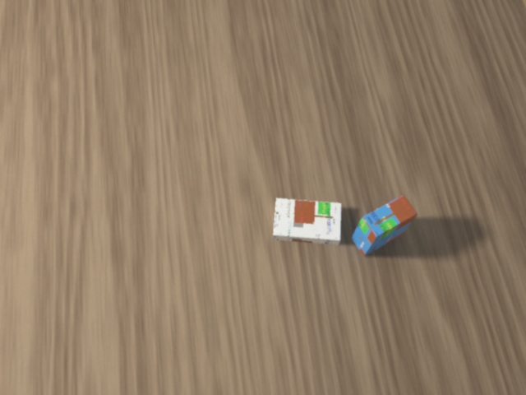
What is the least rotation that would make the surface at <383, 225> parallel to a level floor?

1 degree

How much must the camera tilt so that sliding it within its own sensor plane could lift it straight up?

68 degrees

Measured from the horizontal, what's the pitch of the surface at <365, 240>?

90 degrees

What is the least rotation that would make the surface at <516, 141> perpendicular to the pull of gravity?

0 degrees

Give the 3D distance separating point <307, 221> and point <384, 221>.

10 cm

